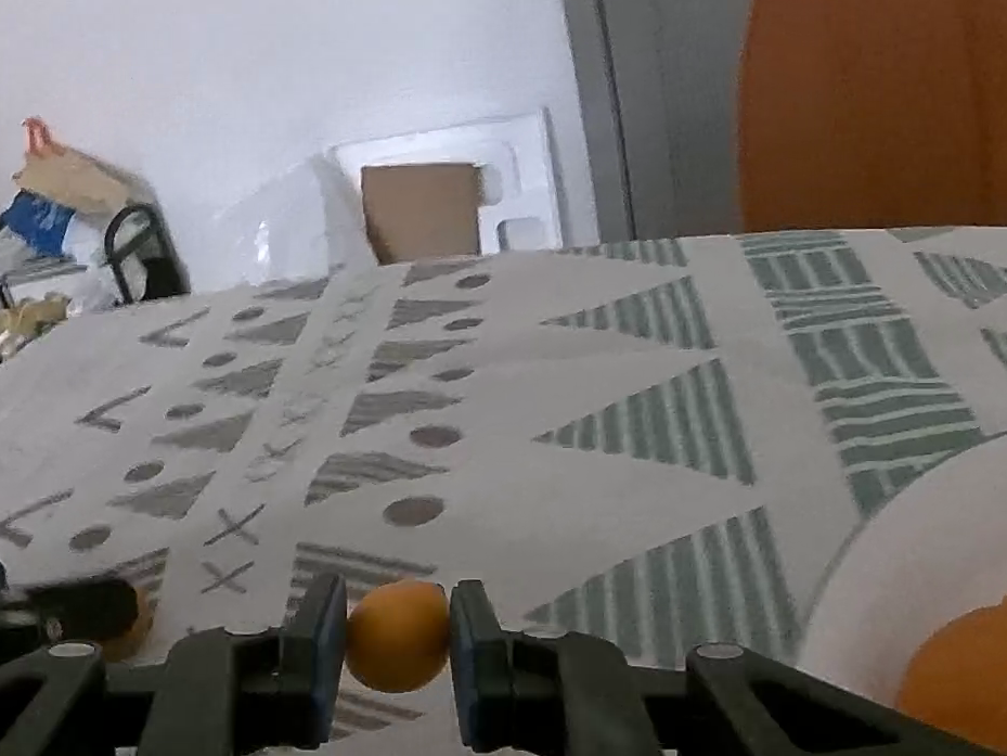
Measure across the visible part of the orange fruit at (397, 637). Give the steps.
Actual size ≈ 1.7 cm
Endpoints: (397, 581), (397, 692)
Apparent size = 692 - 581 = 111 px
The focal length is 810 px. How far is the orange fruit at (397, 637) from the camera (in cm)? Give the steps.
Depth = focal length × actual size / apparent size = 810 × 1.7 / 111 = 12.4 cm
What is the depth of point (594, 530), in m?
0.235
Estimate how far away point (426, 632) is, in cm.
12.0
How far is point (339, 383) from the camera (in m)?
0.352
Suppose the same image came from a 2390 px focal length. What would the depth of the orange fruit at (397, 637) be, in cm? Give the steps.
Depth = focal length × actual size / apparent size = 2390 × 1.7 / 111 = 36.6 cm
